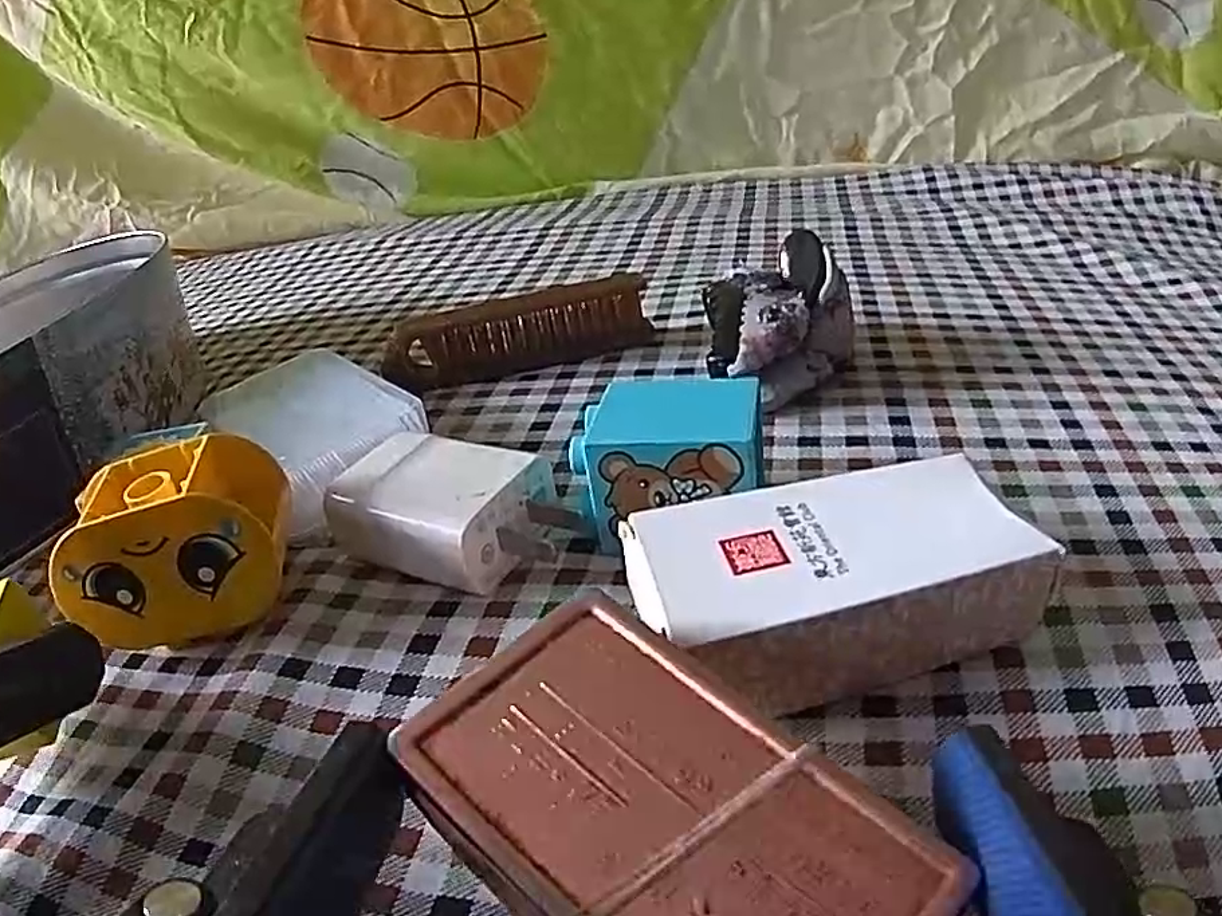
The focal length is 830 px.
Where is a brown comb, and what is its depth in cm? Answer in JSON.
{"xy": [562, 325], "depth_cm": 28.8}
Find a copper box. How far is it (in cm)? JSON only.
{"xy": [570, 761], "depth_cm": 10.6}
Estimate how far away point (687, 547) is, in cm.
15.4
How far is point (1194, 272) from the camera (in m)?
0.333
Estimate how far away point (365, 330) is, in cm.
35.3
